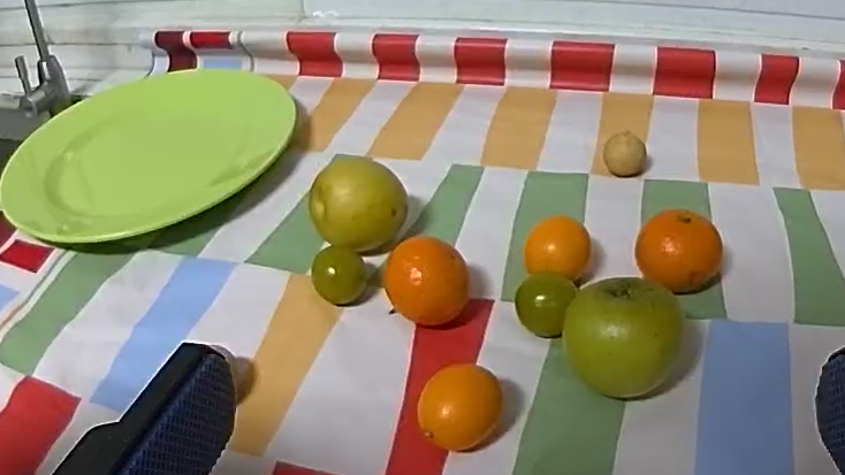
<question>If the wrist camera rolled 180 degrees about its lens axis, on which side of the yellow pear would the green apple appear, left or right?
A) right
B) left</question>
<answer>B</answer>
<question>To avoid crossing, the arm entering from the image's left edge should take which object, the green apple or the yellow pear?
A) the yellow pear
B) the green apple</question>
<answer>A</answer>
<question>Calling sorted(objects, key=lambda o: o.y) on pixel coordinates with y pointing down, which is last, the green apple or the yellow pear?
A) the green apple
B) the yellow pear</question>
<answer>A</answer>
